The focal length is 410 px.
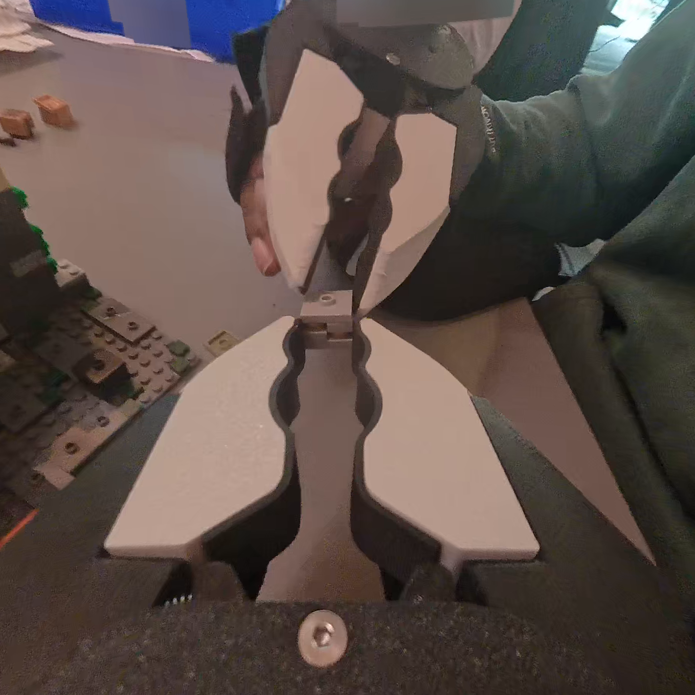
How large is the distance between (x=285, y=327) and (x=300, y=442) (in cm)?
10.1

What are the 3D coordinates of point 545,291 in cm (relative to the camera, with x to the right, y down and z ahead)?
(15.5, -4.3, 33.5)

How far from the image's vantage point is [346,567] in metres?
0.173

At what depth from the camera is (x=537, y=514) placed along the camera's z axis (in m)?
0.069

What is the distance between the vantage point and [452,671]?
0.153 ft

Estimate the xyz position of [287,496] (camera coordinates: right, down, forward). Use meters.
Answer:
(-0.011, 0.027, 0.072)

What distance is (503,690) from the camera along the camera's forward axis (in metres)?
0.045

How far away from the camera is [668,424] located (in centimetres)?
20.5

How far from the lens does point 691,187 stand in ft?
0.784

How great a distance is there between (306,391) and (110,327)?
0.110 m

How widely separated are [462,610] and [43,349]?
224 millimetres

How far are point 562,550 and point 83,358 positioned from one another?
20.2 centimetres

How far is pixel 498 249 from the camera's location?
1.024ft

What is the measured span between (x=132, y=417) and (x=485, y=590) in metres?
0.176

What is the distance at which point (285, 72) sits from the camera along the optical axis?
14.5 cm

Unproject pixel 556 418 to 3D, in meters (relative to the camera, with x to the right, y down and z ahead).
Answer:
(0.122, 0.042, 0.248)

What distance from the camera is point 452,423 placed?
0.087m

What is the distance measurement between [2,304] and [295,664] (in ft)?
0.724
